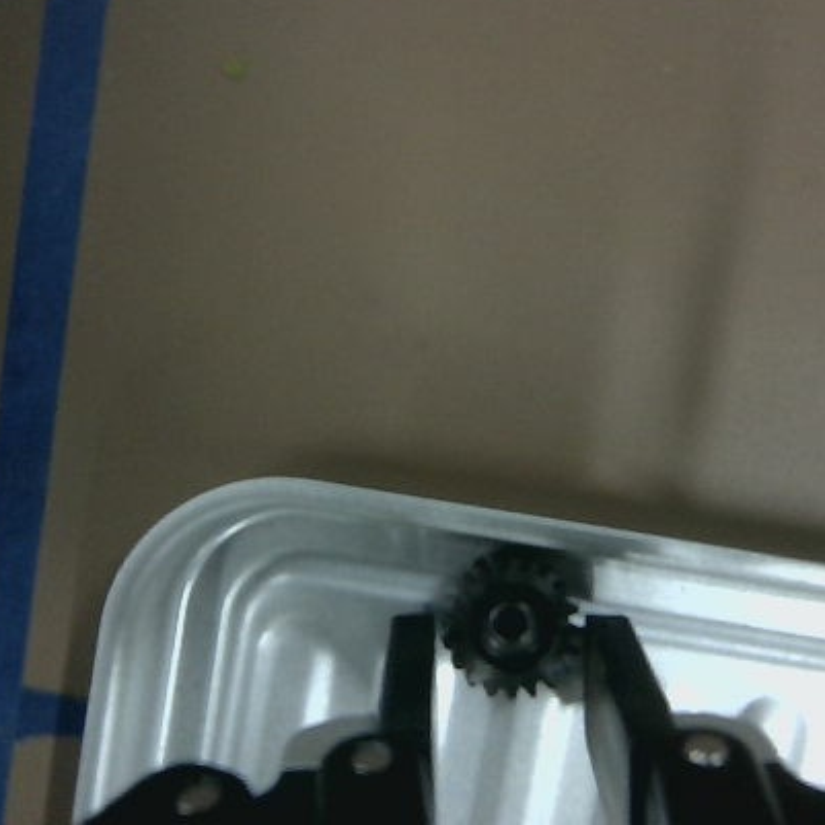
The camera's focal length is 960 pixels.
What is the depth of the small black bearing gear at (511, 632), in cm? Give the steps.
Physical size ≈ 2.2 cm
Opposite edges: (511, 548), (511, 696)
Size in pixels = 696 - 548 = 148 px
Depth = focal length · physical size / size in pixels = 960 · 2.2 / 148 = 14.3 cm
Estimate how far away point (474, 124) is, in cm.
15.5
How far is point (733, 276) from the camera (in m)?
0.156
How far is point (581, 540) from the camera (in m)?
0.151
